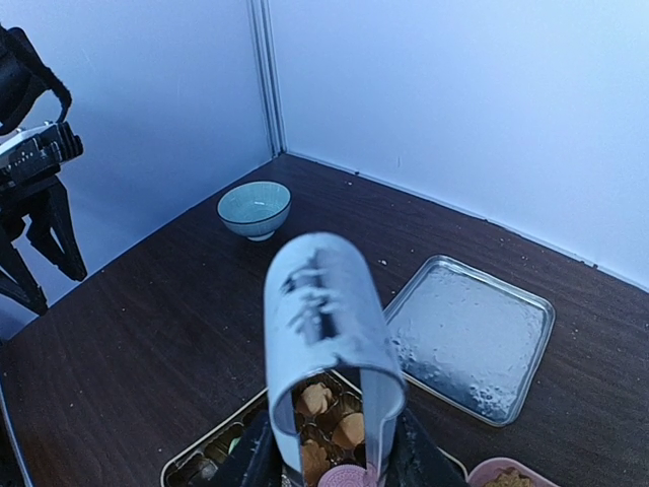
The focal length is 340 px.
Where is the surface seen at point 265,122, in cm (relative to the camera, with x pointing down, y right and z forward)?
(-26.7, -14.5, 73.3)

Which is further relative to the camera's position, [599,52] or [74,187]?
[74,187]

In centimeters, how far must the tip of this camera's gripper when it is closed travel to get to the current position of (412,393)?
26.0

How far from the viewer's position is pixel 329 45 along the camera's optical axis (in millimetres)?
556

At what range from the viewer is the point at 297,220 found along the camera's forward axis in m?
0.553

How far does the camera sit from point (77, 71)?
38.4 cm

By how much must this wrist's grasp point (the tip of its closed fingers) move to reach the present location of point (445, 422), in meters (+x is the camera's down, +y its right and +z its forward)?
(0.121, 0.111, 0.198)

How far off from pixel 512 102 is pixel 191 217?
1.827 ft

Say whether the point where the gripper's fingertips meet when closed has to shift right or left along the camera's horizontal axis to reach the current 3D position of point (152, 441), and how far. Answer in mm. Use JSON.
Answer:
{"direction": "left", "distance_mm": 183}

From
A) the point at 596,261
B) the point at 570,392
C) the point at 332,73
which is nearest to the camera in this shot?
the point at 570,392

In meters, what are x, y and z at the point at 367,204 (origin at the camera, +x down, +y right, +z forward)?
(-0.062, 0.064, 0.578)

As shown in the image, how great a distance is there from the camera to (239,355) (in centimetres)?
36.5

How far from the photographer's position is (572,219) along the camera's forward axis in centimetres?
44.2

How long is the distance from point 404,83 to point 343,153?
20.7 centimetres

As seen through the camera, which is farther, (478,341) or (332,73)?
(332,73)

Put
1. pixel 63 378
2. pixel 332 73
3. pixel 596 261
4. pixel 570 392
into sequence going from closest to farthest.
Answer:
pixel 570 392, pixel 63 378, pixel 596 261, pixel 332 73

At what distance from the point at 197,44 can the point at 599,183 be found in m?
0.706

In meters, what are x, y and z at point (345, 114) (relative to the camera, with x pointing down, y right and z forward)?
(-0.241, 0.030, 0.623)

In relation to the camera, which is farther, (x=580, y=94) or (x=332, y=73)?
(x=332, y=73)

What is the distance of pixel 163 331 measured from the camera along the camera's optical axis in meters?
0.391

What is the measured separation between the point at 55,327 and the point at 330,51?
2.138ft

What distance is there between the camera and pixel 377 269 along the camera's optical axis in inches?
18.01

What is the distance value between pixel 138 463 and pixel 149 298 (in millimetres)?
234

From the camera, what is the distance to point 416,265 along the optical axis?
0.459 m

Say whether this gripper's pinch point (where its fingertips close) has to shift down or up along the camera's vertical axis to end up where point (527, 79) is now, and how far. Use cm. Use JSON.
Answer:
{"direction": "up", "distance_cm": 27.7}

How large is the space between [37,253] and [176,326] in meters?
0.301

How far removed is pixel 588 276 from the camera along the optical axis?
410mm
